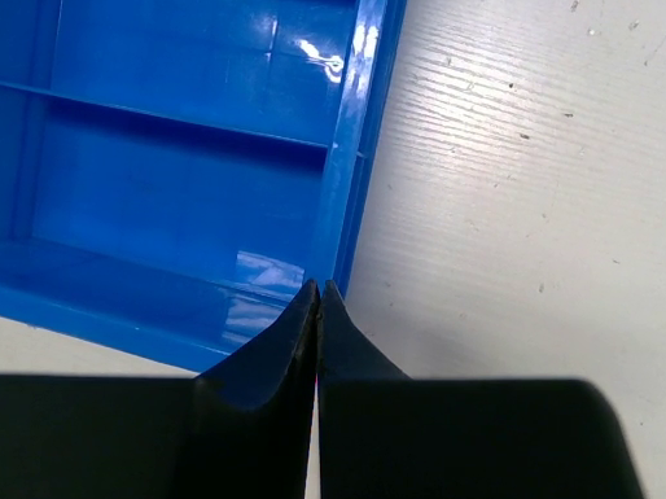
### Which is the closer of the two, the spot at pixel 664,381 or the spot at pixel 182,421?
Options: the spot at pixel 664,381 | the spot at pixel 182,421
the spot at pixel 182,421

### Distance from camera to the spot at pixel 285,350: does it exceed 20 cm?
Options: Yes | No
No

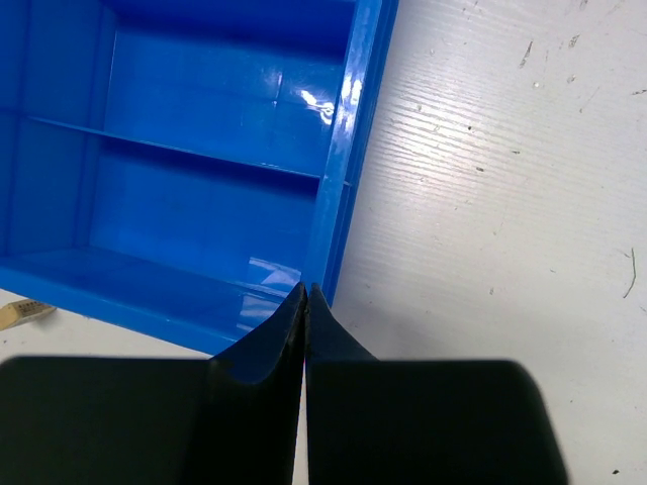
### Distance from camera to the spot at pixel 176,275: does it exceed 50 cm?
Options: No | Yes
No

